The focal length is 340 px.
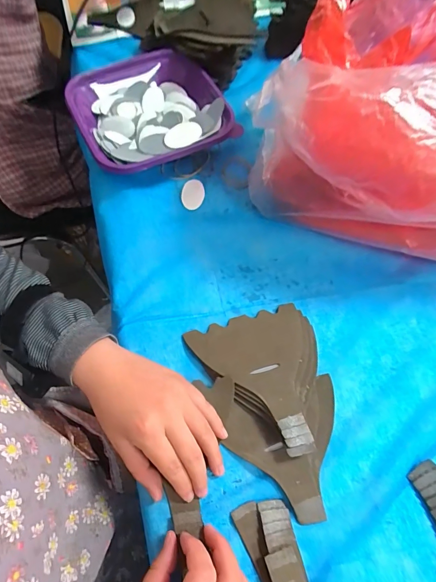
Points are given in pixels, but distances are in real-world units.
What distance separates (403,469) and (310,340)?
0.144 metres

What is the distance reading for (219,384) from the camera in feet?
1.081

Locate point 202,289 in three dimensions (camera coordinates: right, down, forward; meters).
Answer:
(-0.022, 0.004, 0.396)

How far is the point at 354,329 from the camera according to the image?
15.64 inches

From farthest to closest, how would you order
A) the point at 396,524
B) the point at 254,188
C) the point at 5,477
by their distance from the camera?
the point at 254,188 → the point at 396,524 → the point at 5,477

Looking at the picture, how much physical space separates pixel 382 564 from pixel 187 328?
0.272 m

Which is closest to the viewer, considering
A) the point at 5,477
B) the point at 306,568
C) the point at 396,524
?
the point at 5,477

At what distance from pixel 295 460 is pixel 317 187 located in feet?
0.906

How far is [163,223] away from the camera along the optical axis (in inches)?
16.83

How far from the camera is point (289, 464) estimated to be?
30.3cm

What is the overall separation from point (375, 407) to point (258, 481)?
0.139m

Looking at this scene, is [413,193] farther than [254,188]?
No

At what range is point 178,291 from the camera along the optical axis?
38.8cm

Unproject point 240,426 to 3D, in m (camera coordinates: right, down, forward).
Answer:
(0.019, 0.133, 0.317)

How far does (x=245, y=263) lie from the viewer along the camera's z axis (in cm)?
41.9

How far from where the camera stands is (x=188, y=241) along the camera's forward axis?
16.64 inches

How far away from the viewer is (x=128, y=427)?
0.253m

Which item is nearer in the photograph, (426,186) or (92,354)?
(92,354)

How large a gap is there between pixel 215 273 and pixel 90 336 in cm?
16.9

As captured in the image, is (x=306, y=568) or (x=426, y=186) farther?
(x=426, y=186)

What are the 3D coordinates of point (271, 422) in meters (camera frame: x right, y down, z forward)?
(0.047, 0.126, 0.312)

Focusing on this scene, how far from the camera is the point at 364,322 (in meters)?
0.403

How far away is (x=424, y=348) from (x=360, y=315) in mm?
70
